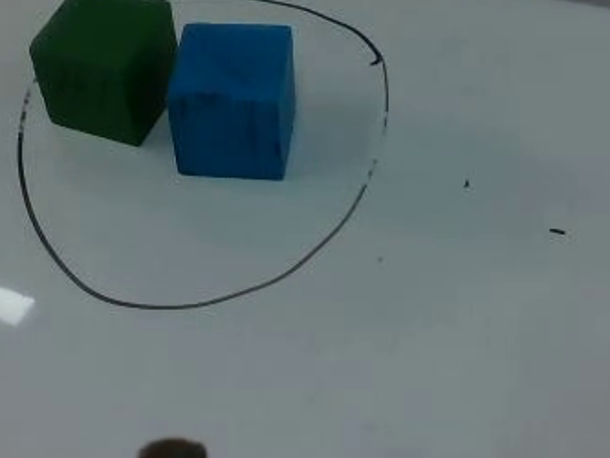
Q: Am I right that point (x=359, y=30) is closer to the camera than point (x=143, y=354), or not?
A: nope
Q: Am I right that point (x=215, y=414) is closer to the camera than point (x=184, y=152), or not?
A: yep
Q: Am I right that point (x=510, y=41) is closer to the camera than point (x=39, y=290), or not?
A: nope
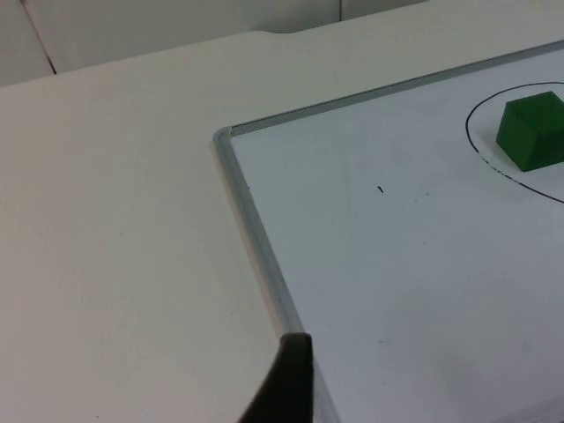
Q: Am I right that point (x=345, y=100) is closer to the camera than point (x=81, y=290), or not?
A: nope
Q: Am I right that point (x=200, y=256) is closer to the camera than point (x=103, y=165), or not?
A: yep
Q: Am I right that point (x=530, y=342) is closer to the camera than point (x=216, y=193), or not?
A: yep
